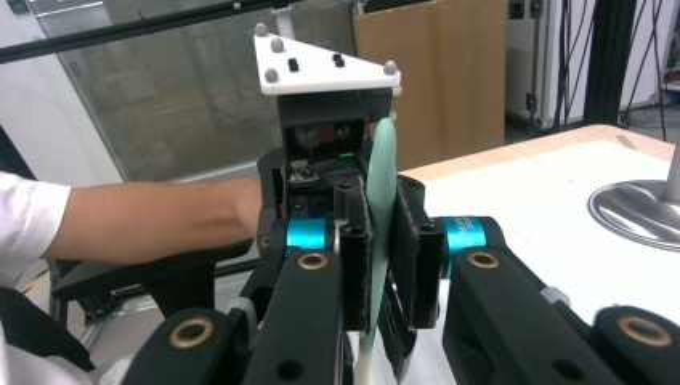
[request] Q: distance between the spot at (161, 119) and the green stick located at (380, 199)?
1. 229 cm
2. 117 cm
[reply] 1
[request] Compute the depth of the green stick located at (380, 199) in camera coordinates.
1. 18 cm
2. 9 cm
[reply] 2
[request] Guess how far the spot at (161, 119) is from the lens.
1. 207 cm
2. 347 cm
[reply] 1
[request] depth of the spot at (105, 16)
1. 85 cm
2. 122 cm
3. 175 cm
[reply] 3
